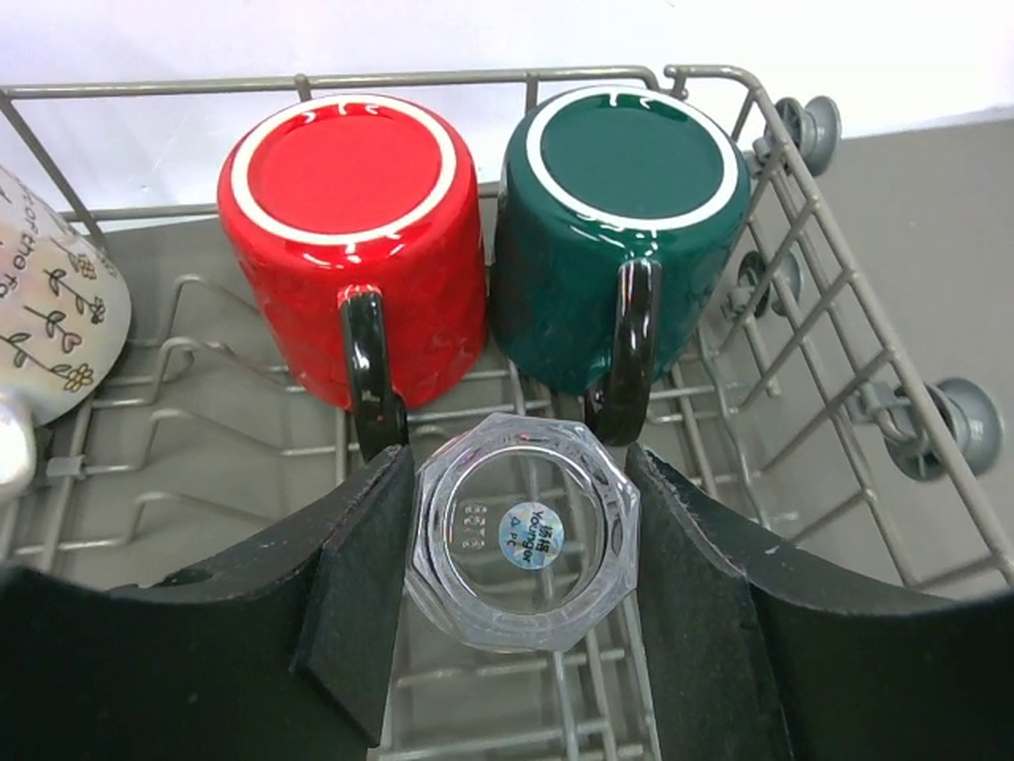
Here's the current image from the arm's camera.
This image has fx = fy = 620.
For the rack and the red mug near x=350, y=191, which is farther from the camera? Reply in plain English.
Between the rack and the red mug near x=350, y=191, the more distant from the lens is the rack.
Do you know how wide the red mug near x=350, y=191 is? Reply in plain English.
Side to side, the width of the red mug near x=350, y=191 is about 7.9 cm.
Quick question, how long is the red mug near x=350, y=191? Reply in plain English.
The actual length of the red mug near x=350, y=191 is close to 11.4 cm.
